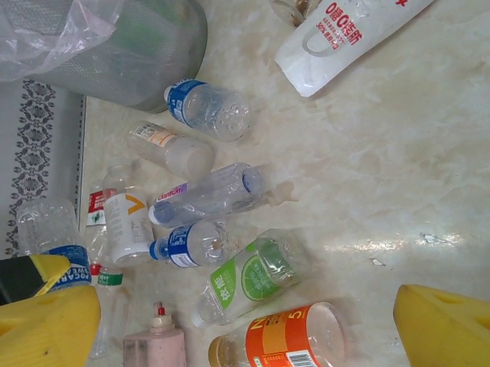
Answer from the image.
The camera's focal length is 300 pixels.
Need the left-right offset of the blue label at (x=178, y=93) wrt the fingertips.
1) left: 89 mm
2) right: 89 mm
1
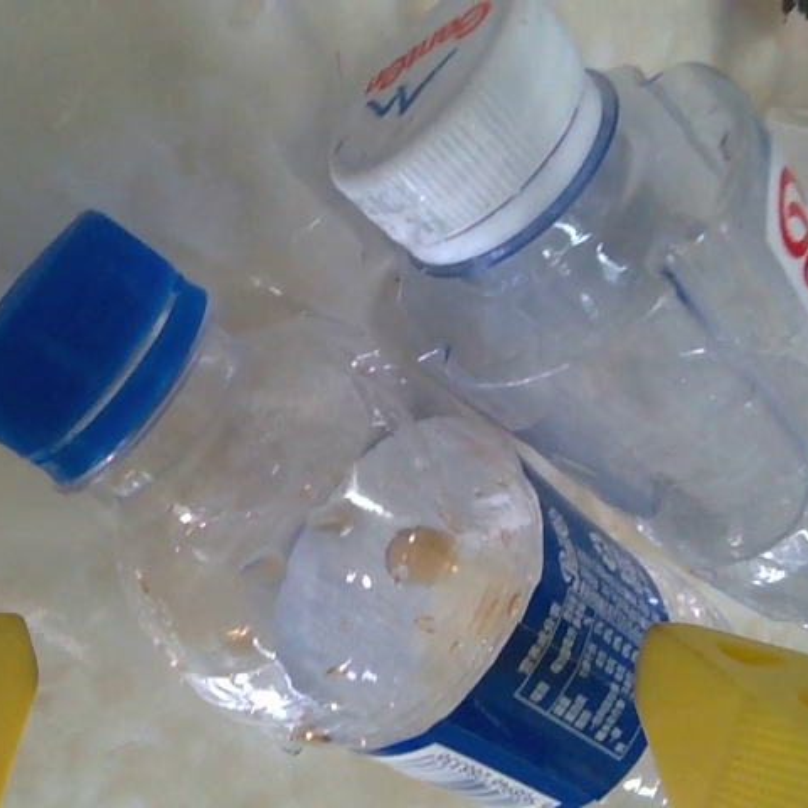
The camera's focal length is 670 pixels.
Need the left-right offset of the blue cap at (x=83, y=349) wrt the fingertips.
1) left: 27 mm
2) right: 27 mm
1
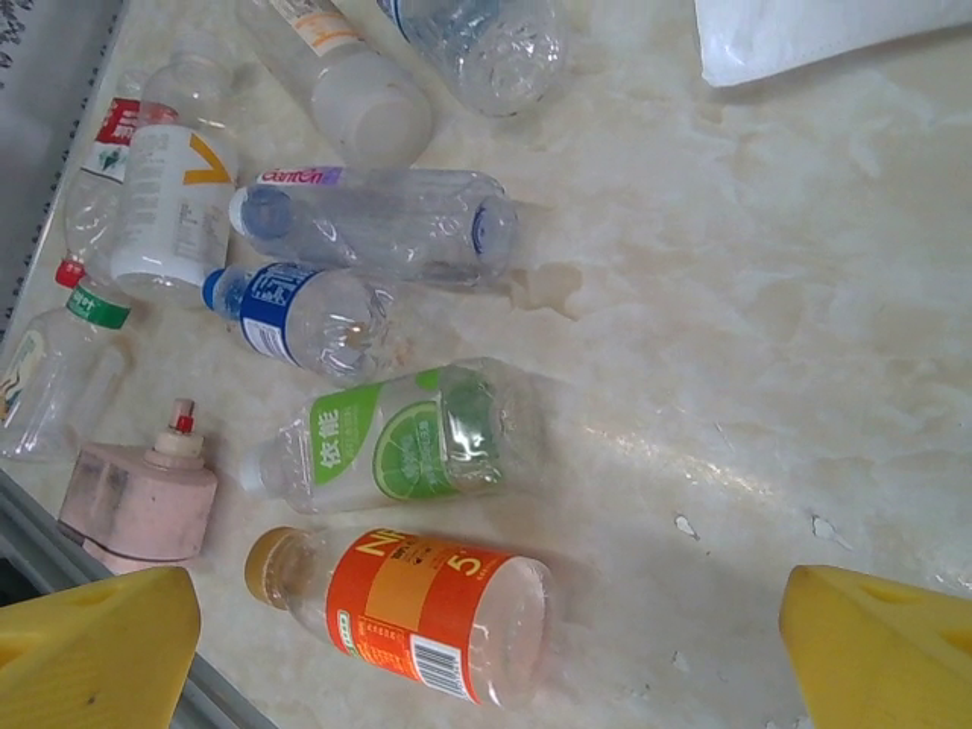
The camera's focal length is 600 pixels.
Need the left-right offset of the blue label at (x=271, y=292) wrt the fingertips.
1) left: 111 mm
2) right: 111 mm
1
